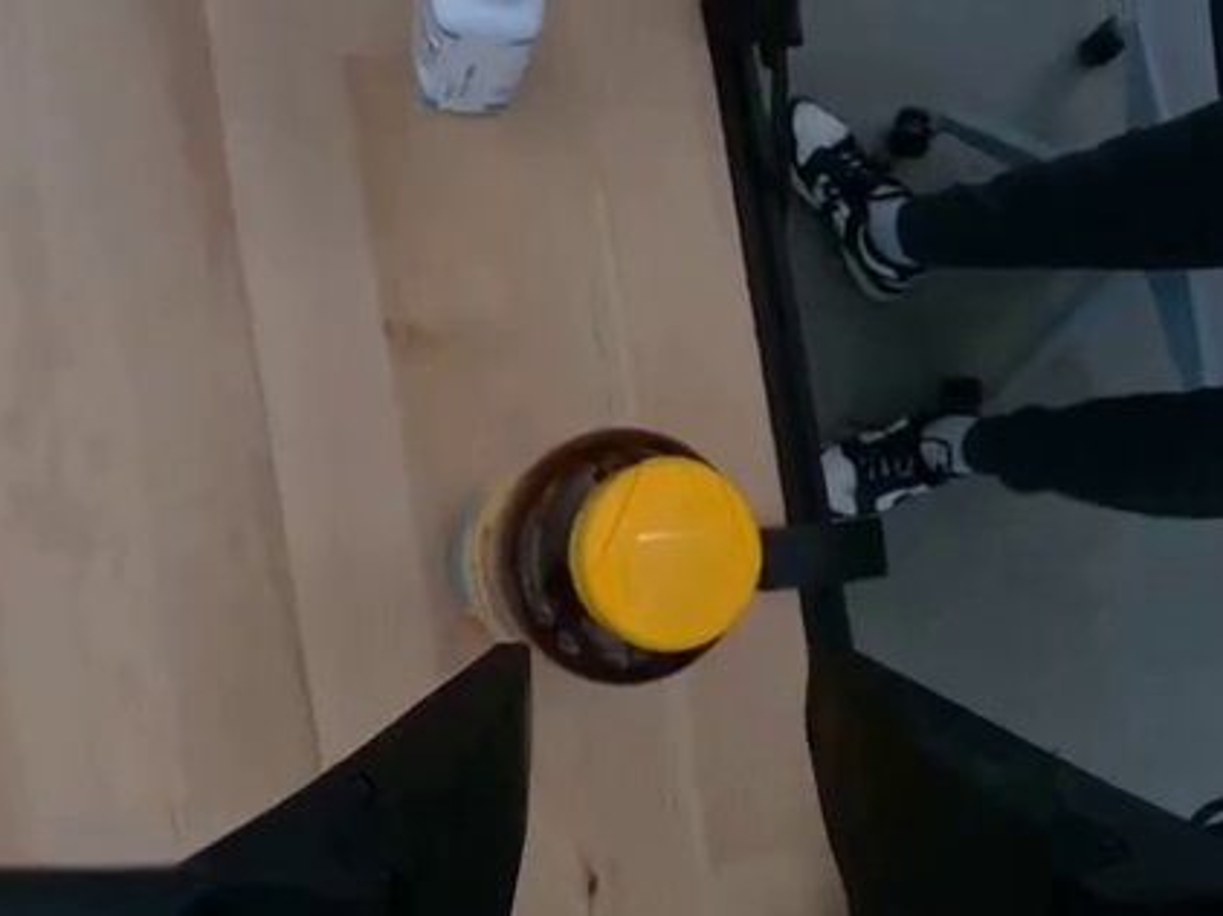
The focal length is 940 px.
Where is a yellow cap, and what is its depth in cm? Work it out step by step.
Pixel: (662, 537)
Edge pixels: (599, 487), (734, 622)
Size in pixels = √((734 − 599)² + (622 − 487)²) = 191 px
True size ≈ 4.8 cm
Depth = focal length × true size ÷ size in pixels = 940 × 4.8 ÷ 191 = 23.6 cm
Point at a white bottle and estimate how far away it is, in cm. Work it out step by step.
Pixel: (482, 62)
Edge pixels: (415, 56), (528, 56)
Size in pixels = 528 − 415 = 113 px
True size ≈ 4.1 cm
Depth = focal length × true size ÷ size in pixels = 940 × 4.1 ÷ 113 = 34.1 cm
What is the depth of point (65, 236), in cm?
31.6
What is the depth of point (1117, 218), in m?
0.939
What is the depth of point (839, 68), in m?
1.346
